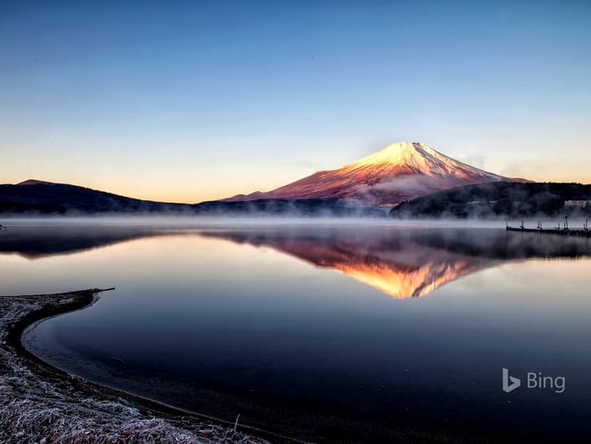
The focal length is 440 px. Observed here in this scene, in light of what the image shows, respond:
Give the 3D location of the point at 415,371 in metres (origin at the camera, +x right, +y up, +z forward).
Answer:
(1.92, -2.39, 6.99)

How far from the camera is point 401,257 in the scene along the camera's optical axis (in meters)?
26.7

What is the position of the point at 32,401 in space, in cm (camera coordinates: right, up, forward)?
(-290, -198, 489)

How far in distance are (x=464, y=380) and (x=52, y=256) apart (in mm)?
25573

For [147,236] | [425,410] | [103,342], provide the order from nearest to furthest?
[425,410]
[103,342]
[147,236]

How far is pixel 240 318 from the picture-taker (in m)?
10.9

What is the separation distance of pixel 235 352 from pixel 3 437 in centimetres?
409

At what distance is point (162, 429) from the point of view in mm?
4344

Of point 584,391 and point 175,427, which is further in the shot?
point 584,391

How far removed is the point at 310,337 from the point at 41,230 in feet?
220

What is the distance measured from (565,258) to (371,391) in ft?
91.6

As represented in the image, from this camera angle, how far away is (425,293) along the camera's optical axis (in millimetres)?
14518

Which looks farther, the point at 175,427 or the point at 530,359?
the point at 530,359

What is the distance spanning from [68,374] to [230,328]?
381 cm

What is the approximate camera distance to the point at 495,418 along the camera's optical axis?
210 inches

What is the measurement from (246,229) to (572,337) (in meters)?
69.1

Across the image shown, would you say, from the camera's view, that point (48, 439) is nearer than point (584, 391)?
Yes

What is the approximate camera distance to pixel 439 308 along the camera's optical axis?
1212cm

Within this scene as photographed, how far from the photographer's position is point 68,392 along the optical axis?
5.51 meters

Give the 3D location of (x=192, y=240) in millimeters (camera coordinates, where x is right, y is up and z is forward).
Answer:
(-10749, -1909, 46072)

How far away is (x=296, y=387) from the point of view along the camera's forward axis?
6.30 meters

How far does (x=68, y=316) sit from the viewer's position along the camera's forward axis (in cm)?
1057

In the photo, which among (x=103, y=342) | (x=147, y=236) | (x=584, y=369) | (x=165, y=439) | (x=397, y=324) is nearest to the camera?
(x=165, y=439)
